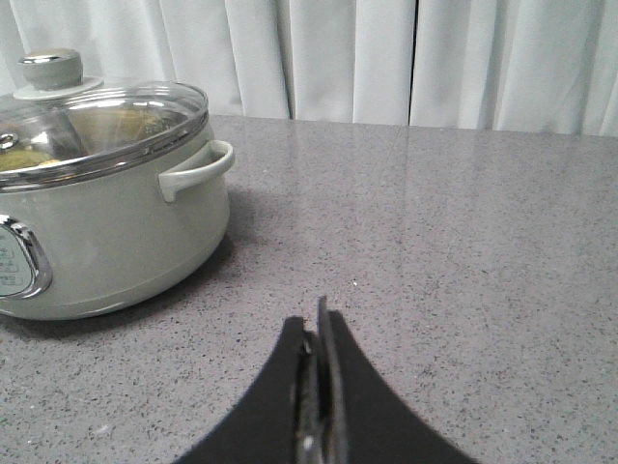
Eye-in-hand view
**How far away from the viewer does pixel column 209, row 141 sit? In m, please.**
Around 0.412 m.

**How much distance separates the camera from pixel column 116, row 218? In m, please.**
Roughly 0.352 m.

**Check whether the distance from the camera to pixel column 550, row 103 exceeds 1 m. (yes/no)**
No

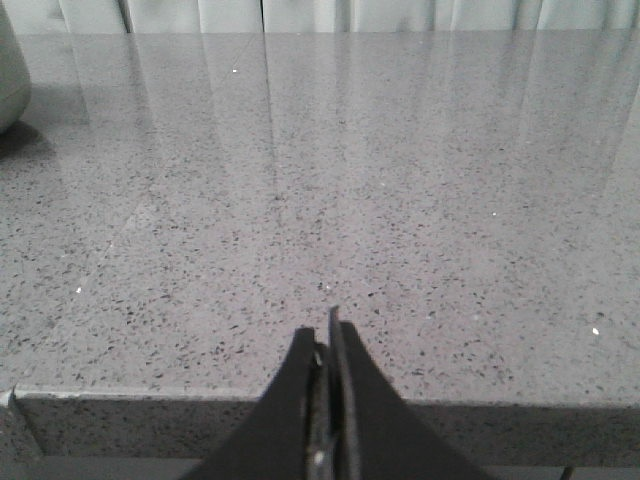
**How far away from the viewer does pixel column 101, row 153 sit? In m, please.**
Around 0.360 m.

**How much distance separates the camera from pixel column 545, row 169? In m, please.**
Roughly 0.327 m.

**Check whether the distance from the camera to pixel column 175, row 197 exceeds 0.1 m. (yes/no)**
Yes

